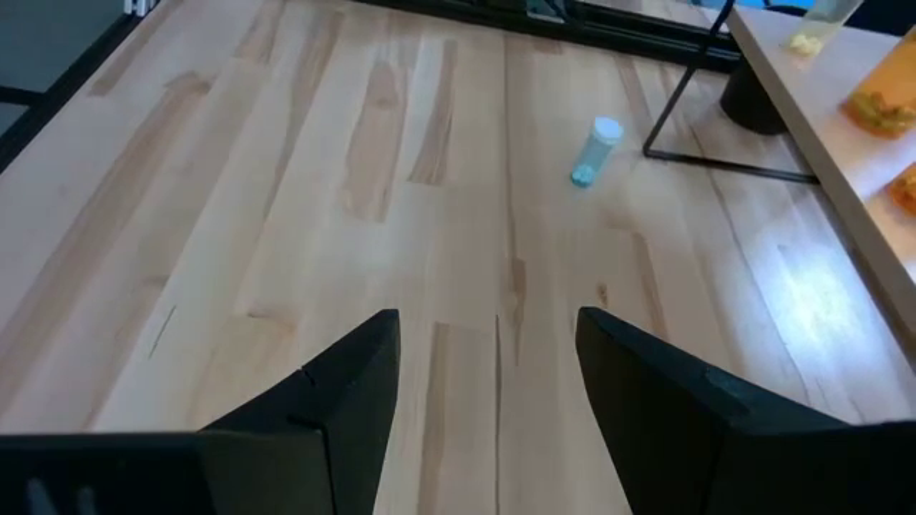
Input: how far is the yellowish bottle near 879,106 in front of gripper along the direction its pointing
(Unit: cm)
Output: 19.0
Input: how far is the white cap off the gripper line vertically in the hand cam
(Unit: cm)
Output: 1.9 up
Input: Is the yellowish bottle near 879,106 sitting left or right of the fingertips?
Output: right
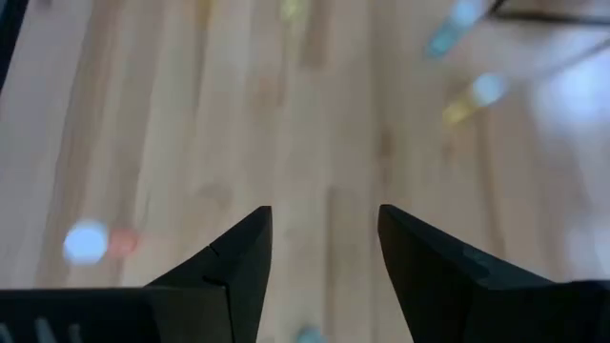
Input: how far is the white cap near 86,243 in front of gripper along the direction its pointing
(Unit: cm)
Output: 8.5
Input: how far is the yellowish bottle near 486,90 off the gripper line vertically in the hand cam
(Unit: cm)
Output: 2.5 up
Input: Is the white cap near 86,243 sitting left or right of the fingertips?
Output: left
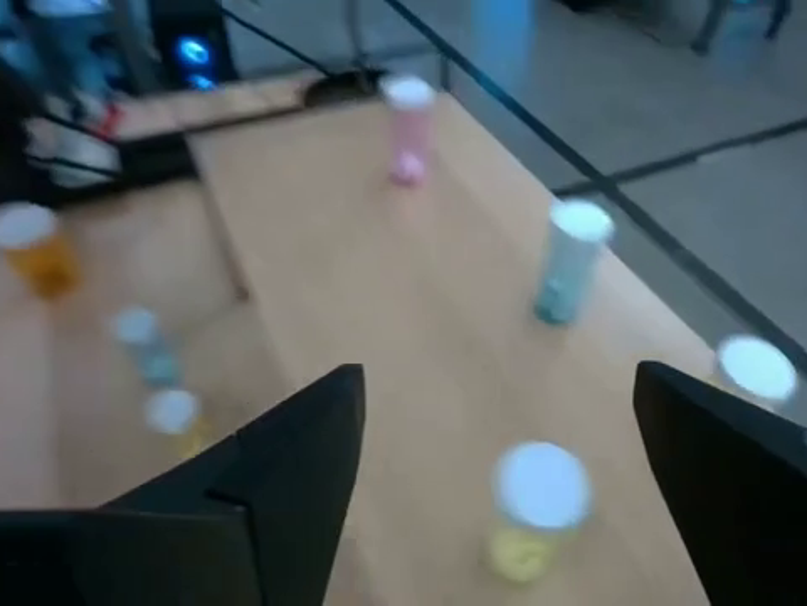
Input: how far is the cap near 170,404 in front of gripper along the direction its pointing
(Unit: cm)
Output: 19.2
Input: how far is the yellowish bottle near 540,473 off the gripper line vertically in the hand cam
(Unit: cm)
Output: 4.9 down
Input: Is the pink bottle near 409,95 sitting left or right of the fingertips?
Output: left
